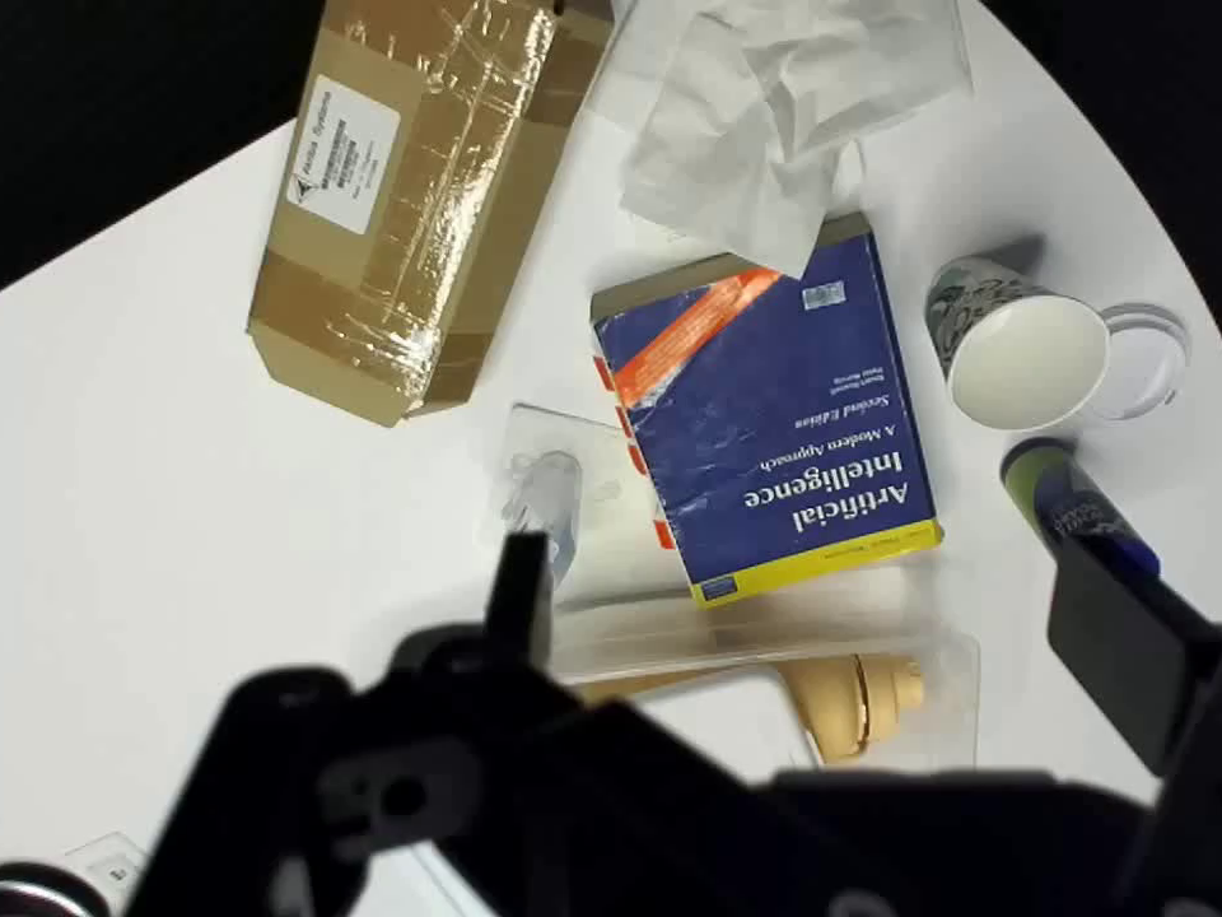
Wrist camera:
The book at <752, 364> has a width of 18.4 cm.
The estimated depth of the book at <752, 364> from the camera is 61.0 cm.
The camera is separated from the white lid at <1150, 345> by 63.0 cm.
